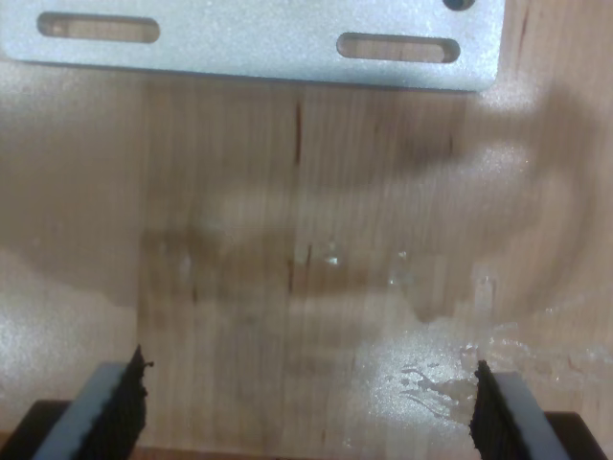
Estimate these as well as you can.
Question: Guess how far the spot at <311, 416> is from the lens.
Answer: 18.0 centimeters.

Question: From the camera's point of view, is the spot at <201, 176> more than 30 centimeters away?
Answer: No.

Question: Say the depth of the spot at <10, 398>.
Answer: 17.9 centimeters.

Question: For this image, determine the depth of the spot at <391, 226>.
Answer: 16.7 centimeters.

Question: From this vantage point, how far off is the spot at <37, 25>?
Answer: 15.3 centimeters.

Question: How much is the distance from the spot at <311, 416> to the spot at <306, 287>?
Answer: 4.1 centimeters.

